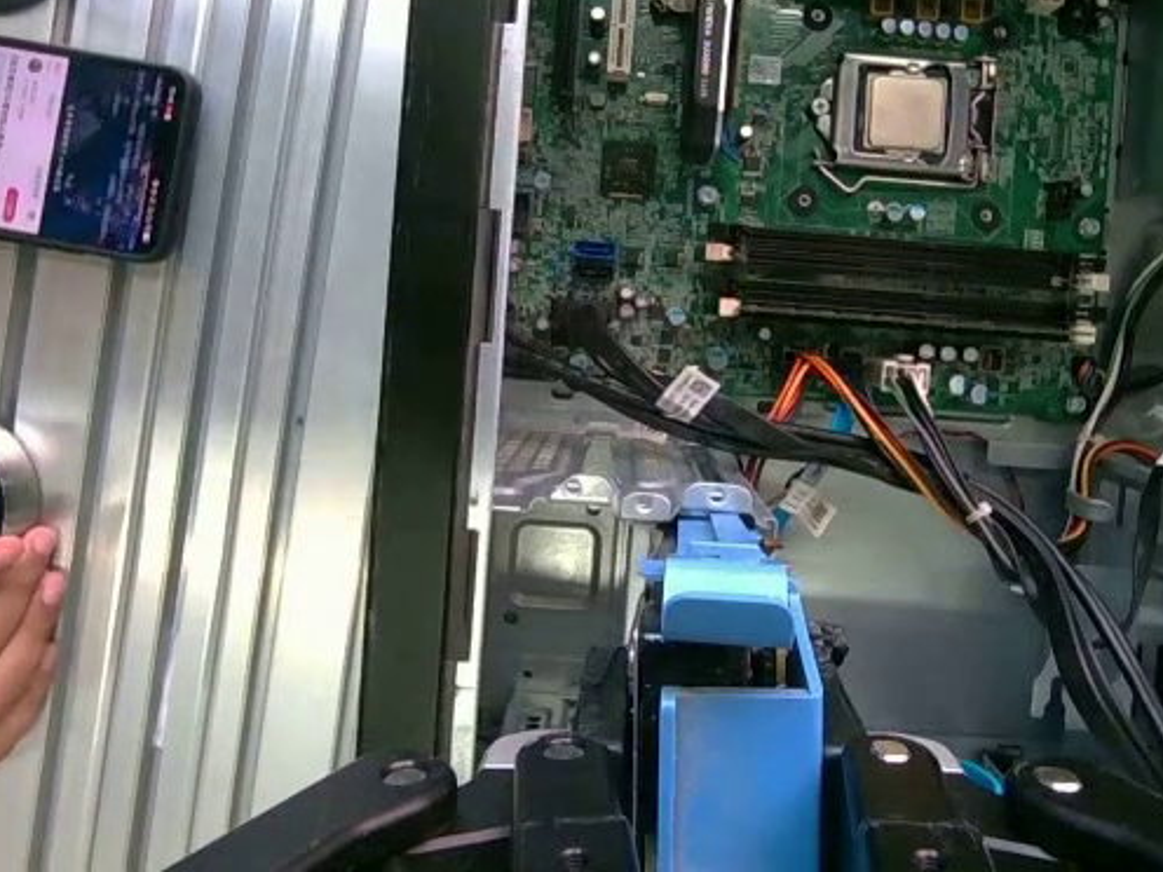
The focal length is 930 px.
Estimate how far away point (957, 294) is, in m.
0.37
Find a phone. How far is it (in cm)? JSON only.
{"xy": [31, 144], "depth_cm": 36.8}
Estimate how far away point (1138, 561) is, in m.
0.34
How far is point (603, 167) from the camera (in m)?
0.37
